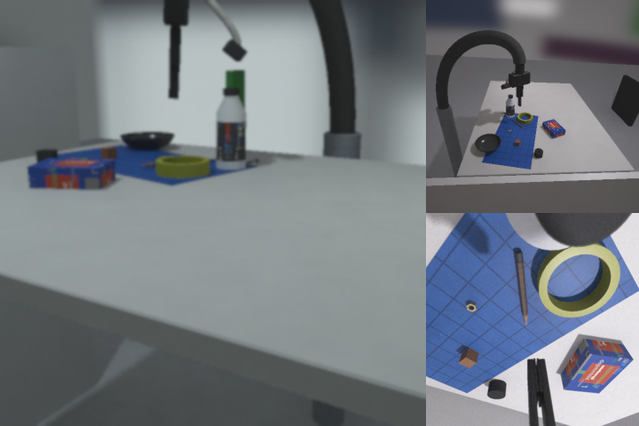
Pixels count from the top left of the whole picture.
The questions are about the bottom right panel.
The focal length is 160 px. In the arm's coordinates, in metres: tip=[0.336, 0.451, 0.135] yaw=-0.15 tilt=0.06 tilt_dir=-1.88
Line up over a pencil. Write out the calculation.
Pencil: pixel (521, 283)
Where the gripper would land: (529, 288)
Offset right in the picture ≈ -0.010 m
Offset up in the picture ≈ 0.011 m
Picture right, in the arm's axes = (cos(yaw), sin(yaw)) = (cos(-0.15), sin(-0.15)) = (0.989, -0.149)
Picture up, in the arm's axes = (-sin(yaw), cos(yaw)) = (0.149, 0.989)
Move = offset right × picture right + offset up × picture up = -0.010 × (0.989, -0.149) + 0.011 × (0.149, 0.989) = (-0.008, 0.012) m
Target = tip + move = (0.336, 0.451) + (-0.008, 0.012) = (0.328, 0.463) m
Distance to move = √((-0.008)² + 0.012²) = 0.014 m
Lined up before the move (within 0.02 m)? 0.014 < 0.02, so yes
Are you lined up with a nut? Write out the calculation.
Nut: pixel (470, 308)
Where the gripper would land: (529, 288)
Offset right in the picture ≈ -0.086 m
Offset up in the picture ≈ -0.032 m
Picture right, in the arm's axes = (cos(yaw), sin(yaw)) = (cos(-0.15), sin(-0.15)) = (0.989, -0.149)
Picture up, in the arm's axes = (-sin(yaw), cos(yaw)) = (0.149, 0.989)
Move = offset right × picture right + offset up × picture up = -0.086 × (0.989, -0.149) + (-0.032) × (0.149, 0.989) = (-0.090, -0.019) m
Target = tip + move = (0.336, 0.451) + (-0.090, -0.019) = (0.246, 0.432) m
Distance to move = √((-0.090)² + (-0.019)²) = 0.092 m
Lined up (within 0.02 m)? 0.092 ≥ 0.02, so no
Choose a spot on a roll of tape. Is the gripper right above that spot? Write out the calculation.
Roll of tape: pixel (591, 299)
Where the gripper would land: (529, 288)
Offset right in the picture ≈ 0.087 m
Offset up in the picture ≈ -0.011 m
Picture right, in the arm's axes = (cos(yaw), sin(yaw)) = (cos(-0.15), sin(-0.15)) = (0.989, -0.149)
Picture up, in the arm's axes = (-sin(yaw), cos(yaw)) = (0.149, 0.989)
Move = offset right × picture right + offset up × picture up = 0.087 × (0.989, -0.149) + (-0.011) × (0.149, 0.989) = (0.084, -0.024) m
Target = tip + move = (0.336, 0.451) + (0.084, -0.024) = (0.420, 0.427) m
Distance to move = √(0.084² + (-0.024)²) = 0.087 m
Lined up (within 0.02 m)? 0.087 ≥ 0.02, so no
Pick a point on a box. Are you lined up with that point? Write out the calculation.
Box: pixel (594, 366)
Where the gripper would land: (529, 288)
Offset right in the picture ≈ 0.117 m
Offset up in the picture ≈ -0.135 m
Picture right, in the arm's axes = (cos(yaw), sin(yaw)) = (cos(-0.15), sin(-0.15)) = (0.989, -0.149)
Picture up, in the arm's axes = (-sin(yaw), cos(yaw)) = (0.149, 0.989)
Move = offset right × picture right + offset up × picture up = 0.117 × (0.989, -0.149) + (-0.135) × (0.149, 0.989) = (0.096, -0.151) m
Target = tip + move = (0.336, 0.451) + (0.096, -0.151) = (0.432, 0.300) m
Distance to move = √(0.096² + (-0.151)²) = 0.179 m
Lined up (within 0.02 m)? 0.179 ≥ 0.02, so no
